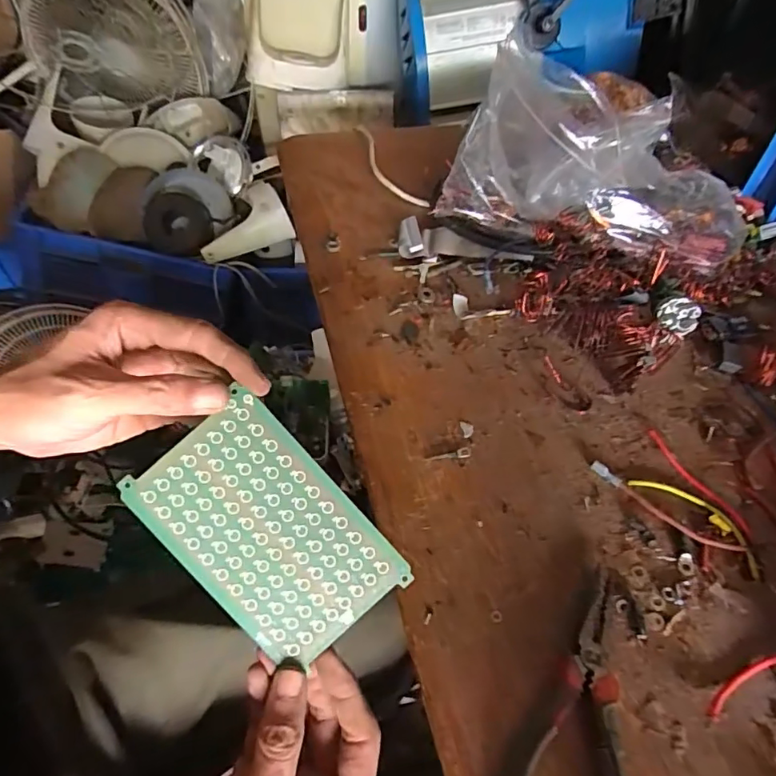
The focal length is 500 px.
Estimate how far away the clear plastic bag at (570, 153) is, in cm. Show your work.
Edge pixels: (467, 128), (745, 232)
Real span ≈ 28.2 cm
Span in the image = √((745 − 467)² + (232 − 128)²) = 297 px
Distance from the camera = focal length × real span ÷ span in the image = 500 × 28.2 ÷ 297 = 47.5 cm
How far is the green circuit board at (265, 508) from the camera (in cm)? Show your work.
Edge pixels: (182, 438), (353, 626)
Real span ≈ 12.9 cm
Span in the image = √((353 − 182)² + (626 − 438)²) = 254 px
Distance from the camera = focal length × real span ÷ span in the image = 500 × 12.9 ÷ 254 = 25.4 cm
